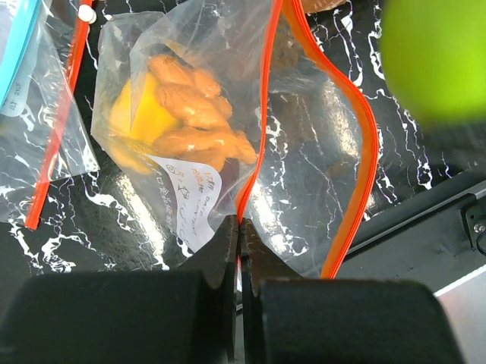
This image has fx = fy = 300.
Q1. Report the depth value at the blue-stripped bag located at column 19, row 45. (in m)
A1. 0.283 m

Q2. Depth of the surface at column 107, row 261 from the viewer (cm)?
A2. 35.6 cm

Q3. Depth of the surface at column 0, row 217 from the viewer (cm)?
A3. 32.6 cm

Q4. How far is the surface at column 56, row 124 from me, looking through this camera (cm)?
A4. 32.1 cm

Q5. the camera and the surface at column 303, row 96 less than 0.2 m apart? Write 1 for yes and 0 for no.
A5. 0

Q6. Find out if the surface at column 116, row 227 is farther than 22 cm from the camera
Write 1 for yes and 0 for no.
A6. 1

